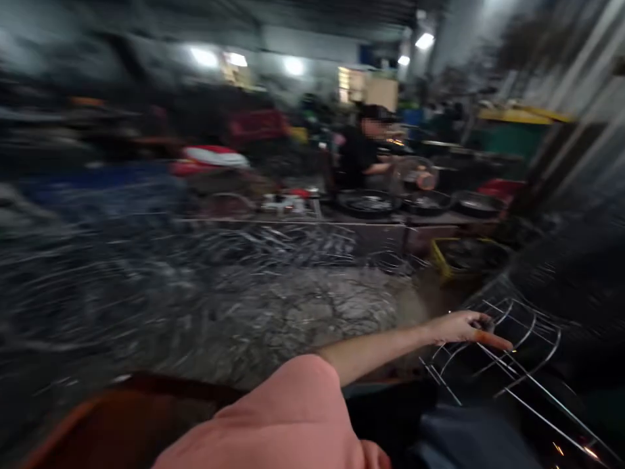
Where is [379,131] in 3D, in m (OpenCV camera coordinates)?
(0.455, -0.938, 1.385)

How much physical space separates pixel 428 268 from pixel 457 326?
3.061ft

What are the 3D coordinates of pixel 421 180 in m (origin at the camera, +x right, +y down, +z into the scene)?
(0.494, -0.332, 0.864)

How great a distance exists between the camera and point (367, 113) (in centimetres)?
131.2

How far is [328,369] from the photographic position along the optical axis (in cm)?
28.6

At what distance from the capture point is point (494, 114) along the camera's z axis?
0.98 metres

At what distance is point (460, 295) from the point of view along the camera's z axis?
1.02 m

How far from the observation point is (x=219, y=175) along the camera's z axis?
1712 millimetres

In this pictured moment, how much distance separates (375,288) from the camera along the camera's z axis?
3.329 ft

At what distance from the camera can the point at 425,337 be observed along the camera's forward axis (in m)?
0.28

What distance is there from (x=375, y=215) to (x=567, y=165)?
1369 millimetres

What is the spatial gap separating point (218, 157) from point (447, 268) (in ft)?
6.75

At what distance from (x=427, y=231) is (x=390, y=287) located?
0.52 m

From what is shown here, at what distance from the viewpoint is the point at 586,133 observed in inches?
31.64

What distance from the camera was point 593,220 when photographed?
0.41m

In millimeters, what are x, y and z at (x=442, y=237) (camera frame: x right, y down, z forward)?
(837, 24, 1184)
